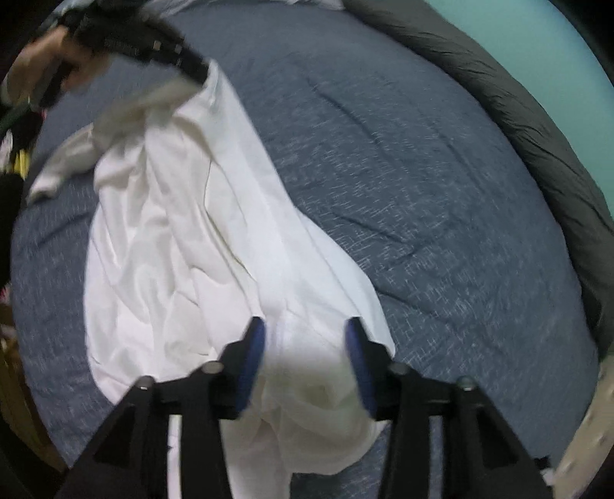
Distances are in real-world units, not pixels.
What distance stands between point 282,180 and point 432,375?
0.249m

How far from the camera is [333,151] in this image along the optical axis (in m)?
0.258

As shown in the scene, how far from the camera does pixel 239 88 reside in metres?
0.268

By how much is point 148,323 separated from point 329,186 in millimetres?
212

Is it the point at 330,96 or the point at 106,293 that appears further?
the point at 330,96

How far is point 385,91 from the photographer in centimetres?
34.3

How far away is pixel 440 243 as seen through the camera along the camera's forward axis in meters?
0.245

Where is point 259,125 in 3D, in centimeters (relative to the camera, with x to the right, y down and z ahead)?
(-5.4, -16.7, 25.1)

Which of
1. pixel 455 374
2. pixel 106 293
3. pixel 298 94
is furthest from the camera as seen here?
pixel 298 94

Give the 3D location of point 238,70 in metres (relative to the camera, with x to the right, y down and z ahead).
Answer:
(-0.108, -0.310, 0.278)

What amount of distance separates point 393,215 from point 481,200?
205 millimetres

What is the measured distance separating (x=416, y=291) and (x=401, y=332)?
0.045 metres

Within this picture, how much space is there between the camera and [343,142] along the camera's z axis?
0.875ft

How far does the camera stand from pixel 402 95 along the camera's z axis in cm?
35.2

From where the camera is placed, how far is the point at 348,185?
0.244 m

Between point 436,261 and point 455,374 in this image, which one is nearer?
point 455,374

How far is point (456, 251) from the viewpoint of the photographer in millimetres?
247
